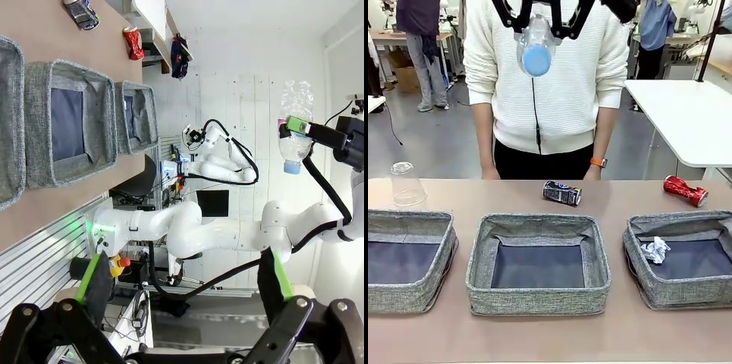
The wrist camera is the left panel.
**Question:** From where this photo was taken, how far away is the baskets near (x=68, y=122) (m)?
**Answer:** Maybe 0.576 metres.

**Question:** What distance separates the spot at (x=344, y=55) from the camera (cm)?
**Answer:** It's roughly 256.8 centimetres from the lens.

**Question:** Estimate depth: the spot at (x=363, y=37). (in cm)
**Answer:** Around 203.9 centimetres.

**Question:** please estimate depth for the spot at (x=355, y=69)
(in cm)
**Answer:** Maybe 233.2 centimetres.

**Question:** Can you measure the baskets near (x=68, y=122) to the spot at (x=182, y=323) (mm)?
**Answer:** Somewhere around 3473 millimetres.

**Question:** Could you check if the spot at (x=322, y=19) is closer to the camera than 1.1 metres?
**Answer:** no

